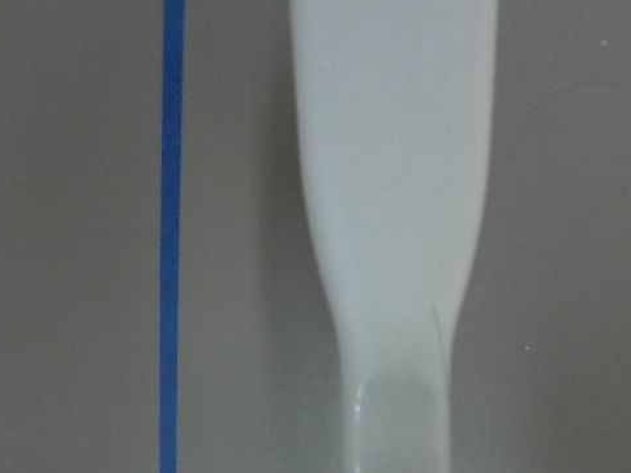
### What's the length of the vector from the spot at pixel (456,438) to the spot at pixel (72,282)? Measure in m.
0.232 m

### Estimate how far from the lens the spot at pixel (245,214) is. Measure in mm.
316 mm

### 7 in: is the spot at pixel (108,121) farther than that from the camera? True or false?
True

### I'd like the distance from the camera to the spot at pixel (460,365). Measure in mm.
330 mm

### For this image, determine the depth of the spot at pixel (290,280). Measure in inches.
12.7 in

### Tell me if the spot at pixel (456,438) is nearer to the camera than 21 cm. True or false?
False

